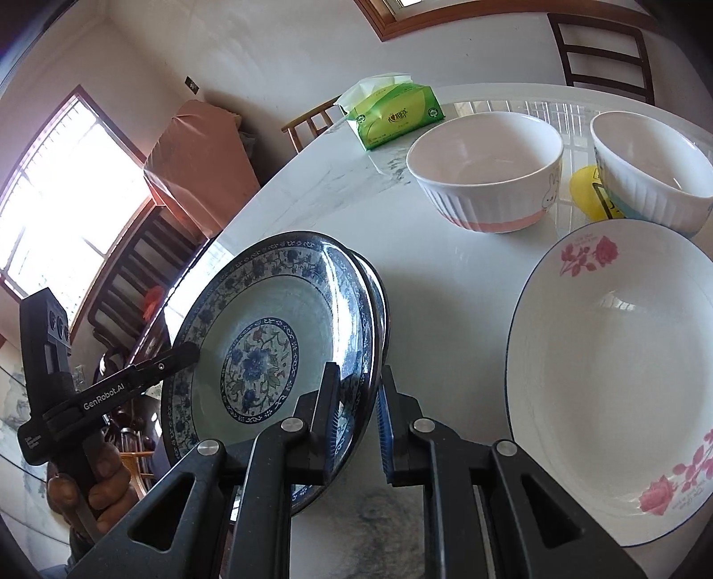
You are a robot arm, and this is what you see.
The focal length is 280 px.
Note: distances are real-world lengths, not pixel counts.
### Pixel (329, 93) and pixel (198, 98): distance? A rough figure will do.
157 centimetres

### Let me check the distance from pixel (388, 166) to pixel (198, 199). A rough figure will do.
192 centimetres

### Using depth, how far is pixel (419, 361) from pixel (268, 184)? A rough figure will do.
50 centimetres

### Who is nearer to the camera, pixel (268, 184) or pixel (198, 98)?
pixel (268, 184)

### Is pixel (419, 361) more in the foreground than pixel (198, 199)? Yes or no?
yes

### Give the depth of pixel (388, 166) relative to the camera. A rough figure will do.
30 centimetres

